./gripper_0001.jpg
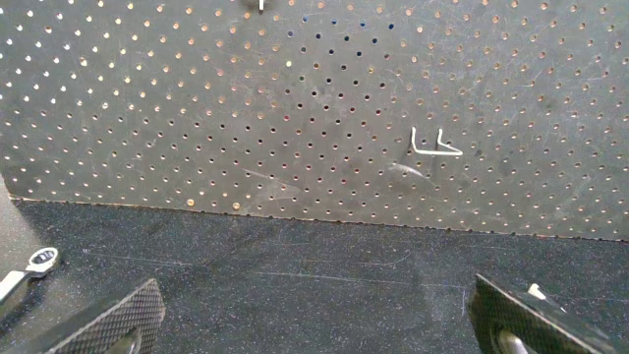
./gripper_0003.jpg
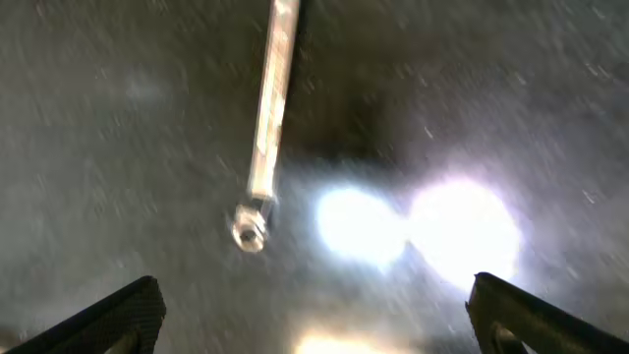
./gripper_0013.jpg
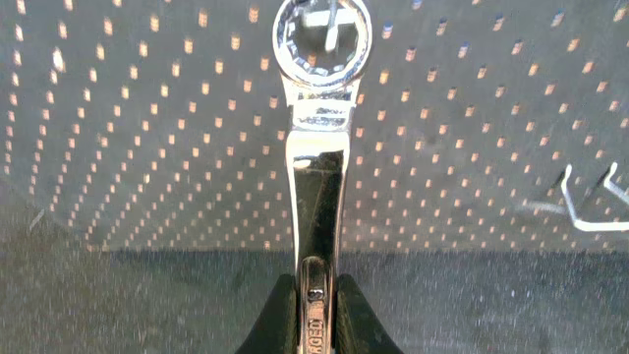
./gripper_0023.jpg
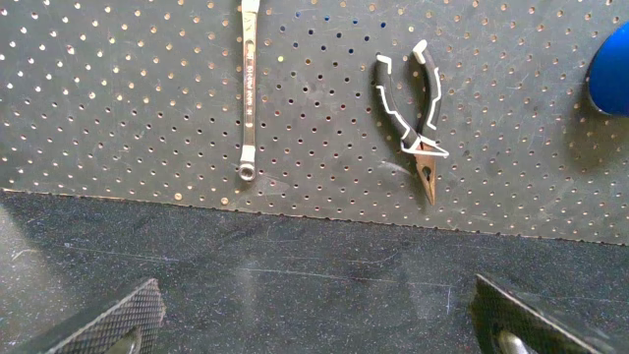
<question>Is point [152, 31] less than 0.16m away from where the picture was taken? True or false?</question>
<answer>false</answer>
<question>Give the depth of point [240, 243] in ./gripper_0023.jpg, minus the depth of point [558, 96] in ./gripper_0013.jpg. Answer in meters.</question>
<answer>0.145m</answer>
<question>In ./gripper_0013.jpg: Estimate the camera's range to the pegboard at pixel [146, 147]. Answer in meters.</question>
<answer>approx. 0.227m</answer>
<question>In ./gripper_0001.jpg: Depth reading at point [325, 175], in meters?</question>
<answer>approx. 0.343m</answer>
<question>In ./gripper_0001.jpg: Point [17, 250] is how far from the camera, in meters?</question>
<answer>approx. 0.299m</answer>
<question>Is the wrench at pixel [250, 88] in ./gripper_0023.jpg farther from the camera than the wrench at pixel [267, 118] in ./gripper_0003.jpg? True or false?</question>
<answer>true</answer>
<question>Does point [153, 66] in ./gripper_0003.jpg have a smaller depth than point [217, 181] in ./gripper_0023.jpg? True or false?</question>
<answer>true</answer>
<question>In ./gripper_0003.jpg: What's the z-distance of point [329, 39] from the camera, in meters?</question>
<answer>approx. 0.177m</answer>
